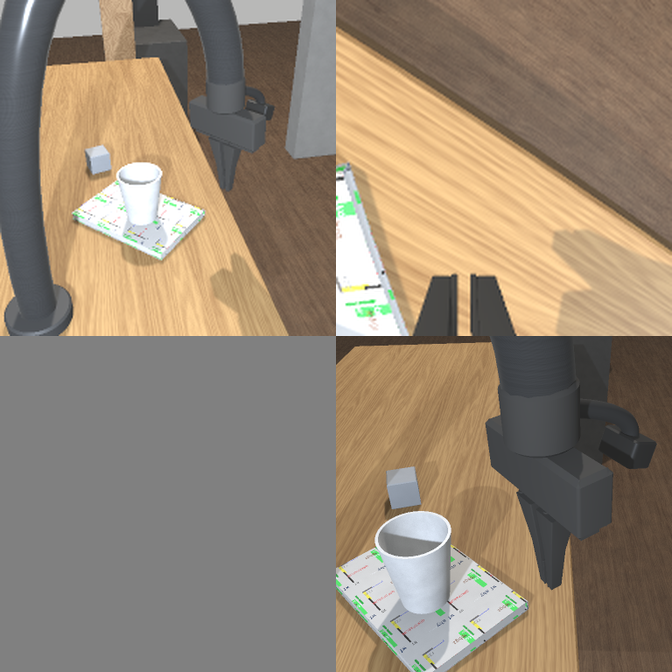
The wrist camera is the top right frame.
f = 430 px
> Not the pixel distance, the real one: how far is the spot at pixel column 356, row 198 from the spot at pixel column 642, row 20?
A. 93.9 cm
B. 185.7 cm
A
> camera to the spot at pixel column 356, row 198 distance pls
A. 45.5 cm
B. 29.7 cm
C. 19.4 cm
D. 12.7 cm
C
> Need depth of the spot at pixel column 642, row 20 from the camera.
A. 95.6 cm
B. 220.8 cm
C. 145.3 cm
A
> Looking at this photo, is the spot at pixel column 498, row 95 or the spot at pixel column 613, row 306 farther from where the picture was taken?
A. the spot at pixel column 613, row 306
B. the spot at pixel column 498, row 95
B
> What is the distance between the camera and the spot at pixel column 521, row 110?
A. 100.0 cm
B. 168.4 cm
A
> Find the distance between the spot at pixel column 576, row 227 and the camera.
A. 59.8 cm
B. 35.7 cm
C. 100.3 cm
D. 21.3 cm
D
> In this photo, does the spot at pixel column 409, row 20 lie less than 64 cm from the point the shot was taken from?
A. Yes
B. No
B
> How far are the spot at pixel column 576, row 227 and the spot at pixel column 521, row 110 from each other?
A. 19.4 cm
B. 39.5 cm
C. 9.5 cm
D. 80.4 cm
D
